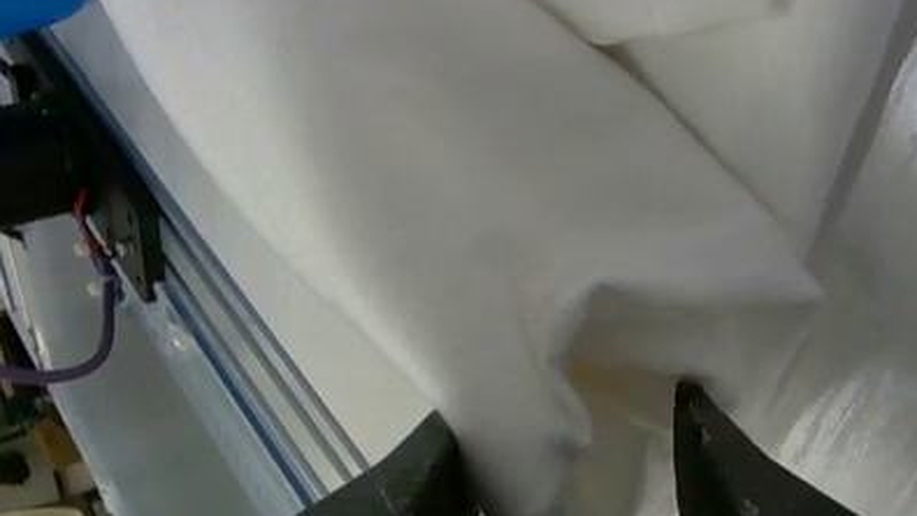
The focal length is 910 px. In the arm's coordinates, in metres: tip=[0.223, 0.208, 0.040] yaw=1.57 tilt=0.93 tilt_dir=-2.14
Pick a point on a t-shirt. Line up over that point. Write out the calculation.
T-shirt: at (381, 112)
Going straight down, the gripper lands at: (713, 339)
Error right in the image ≈ -0.027 m
Error up in the image ≈ 0.046 m
Image right, in the arm's axes = (cos(yaw), sin(yaw)) = (cos(1.57), sin(1.57)) = (0.001, 1.000)
Image up, in the arm's axes = (-sin(yaw), cos(yaw)) = (-1.000, 0.001)
Move = error right × image right + error up × image up = -0.027 × (0.001, 1.000) + 0.046 × (-1.000, 0.001) = (-0.046, -0.027) m
Goal = tip + move = (0.223, 0.208) + (-0.046, -0.027) = (0.177, 0.181) m
Length of the move = √((-0.046)² + (-0.027)²) = 0.053 m
Lined up to begin with (within 0.02 m)? 0.053 ≥ 0.02, so no
